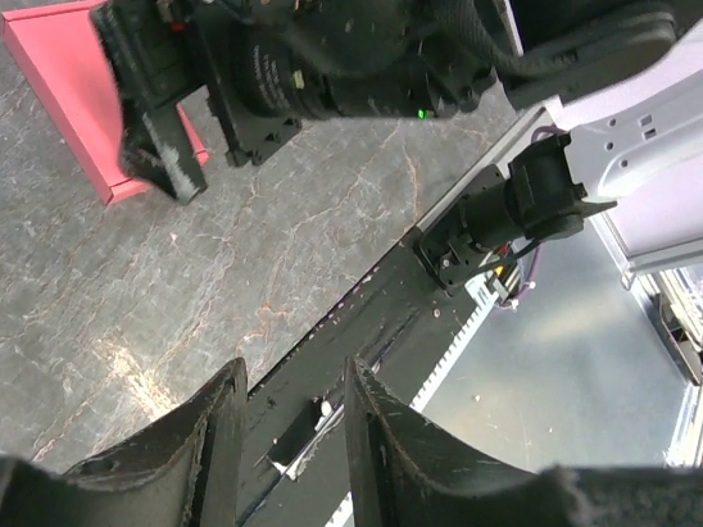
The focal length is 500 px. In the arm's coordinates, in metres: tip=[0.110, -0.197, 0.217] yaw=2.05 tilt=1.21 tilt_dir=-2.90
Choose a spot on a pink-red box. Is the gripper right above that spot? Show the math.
Pink-red box: at (51, 40)
Where the gripper would land: (120, 408)
Offset right in the picture ~ -0.071 m
Offset up in the picture ~ 0.228 m
Picture right, in the arm's axes = (cos(yaw), sin(yaw)) = (cos(2.05), sin(2.05)) = (-0.461, 0.887)
Picture up, in the arm's axes = (-sin(yaw), cos(yaw)) = (-0.887, -0.461)
Move = offset right * picture right + offset up * picture up = -0.071 * (-0.461, 0.887) + 0.228 * (-0.887, -0.461) = (-0.170, -0.168) m
Target = tip + move = (0.110, -0.197) + (-0.170, -0.168) = (-0.060, -0.365) m
Length of the move = sqrt((-0.170)**2 + (-0.168)**2) = 0.239 m
Lined up (within 0.02 m)? 0.239 >= 0.02, so no
